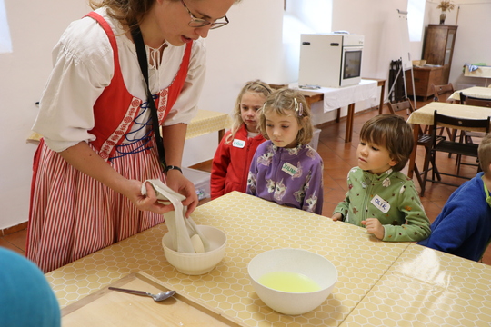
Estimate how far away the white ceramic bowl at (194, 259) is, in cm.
96.0
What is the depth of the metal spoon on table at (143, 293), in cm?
85.8
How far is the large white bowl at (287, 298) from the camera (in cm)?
93.3
